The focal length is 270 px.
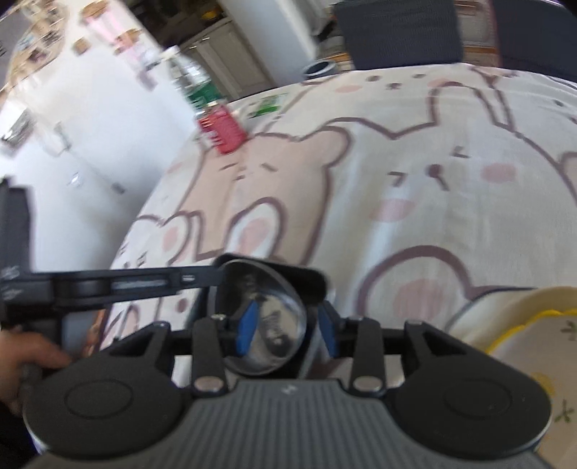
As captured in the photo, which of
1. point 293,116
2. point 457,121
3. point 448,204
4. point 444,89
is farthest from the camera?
point 293,116

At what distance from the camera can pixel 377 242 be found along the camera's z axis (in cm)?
25.7

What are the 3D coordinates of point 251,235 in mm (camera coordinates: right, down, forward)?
(-47, -12, 341)

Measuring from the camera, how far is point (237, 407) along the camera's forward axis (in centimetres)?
4.9

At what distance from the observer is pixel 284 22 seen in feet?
4.848

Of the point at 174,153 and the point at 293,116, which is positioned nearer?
the point at 293,116

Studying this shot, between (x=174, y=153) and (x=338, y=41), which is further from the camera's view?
(x=338, y=41)

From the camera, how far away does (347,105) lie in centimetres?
39.6

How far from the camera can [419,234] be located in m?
0.240

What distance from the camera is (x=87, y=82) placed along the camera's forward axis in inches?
25.11

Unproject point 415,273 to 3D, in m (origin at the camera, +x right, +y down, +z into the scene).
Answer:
(0.116, 0.026, 0.225)

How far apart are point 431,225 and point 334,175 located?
0.463ft

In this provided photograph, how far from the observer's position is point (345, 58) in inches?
64.81

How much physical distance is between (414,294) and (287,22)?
2111 millimetres

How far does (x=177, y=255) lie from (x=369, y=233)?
0.287 m

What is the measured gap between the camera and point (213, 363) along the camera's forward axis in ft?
0.211

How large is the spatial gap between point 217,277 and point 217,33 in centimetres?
241.3
